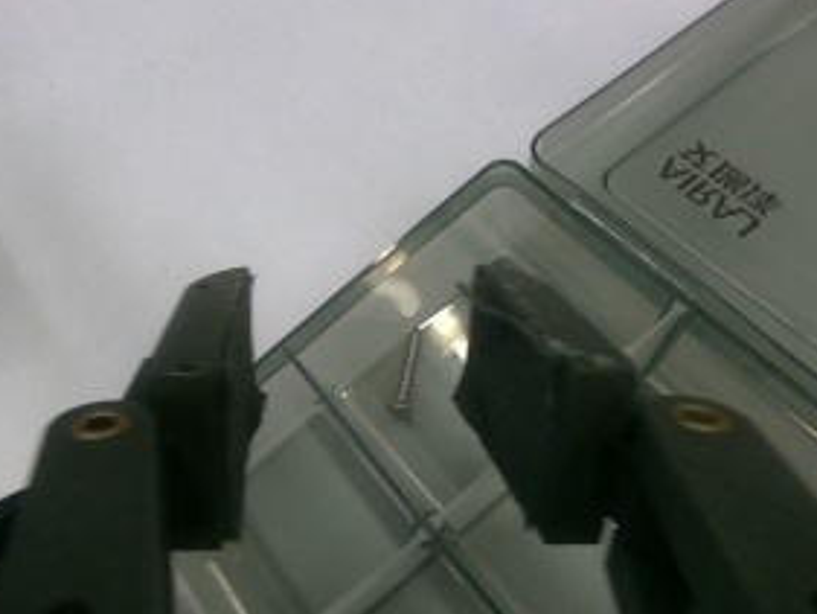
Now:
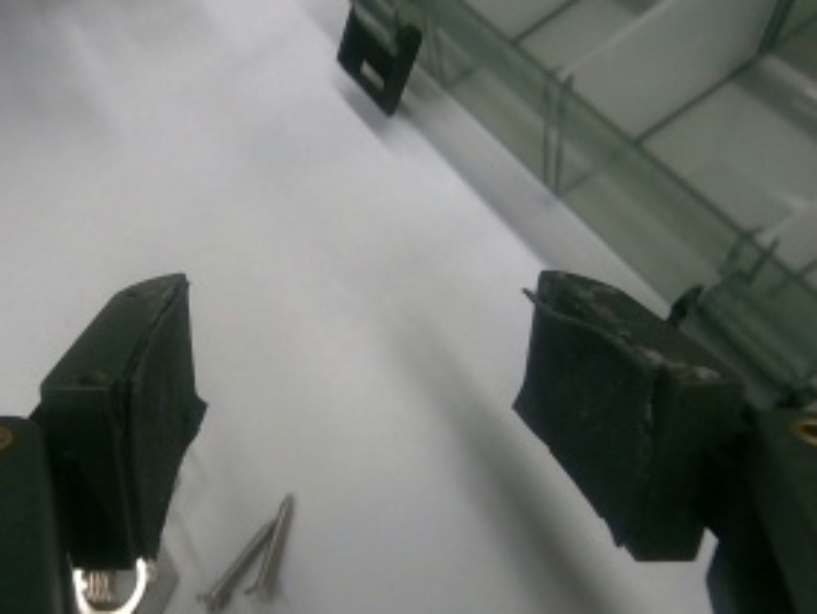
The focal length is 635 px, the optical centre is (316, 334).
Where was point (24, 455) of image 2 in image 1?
on the gripper
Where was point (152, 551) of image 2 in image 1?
on the gripper
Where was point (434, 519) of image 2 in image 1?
out of view
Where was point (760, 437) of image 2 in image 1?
on the gripper
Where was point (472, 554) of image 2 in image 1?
out of view
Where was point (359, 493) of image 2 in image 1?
out of view
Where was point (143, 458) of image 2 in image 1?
on the gripper
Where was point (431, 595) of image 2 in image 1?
out of view
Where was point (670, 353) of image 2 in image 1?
on the gripper
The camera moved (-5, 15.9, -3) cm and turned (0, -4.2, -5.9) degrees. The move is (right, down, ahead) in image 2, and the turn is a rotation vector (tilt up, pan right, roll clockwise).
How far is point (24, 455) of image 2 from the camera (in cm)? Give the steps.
Match in image 1: it moves with the camera, so can't triangulate
Estimated depth ≈ 6.8 cm
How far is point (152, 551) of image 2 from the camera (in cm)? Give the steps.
Match in image 1: it moves with the camera, so can't triangulate
Estimated depth ≈ 8.0 cm
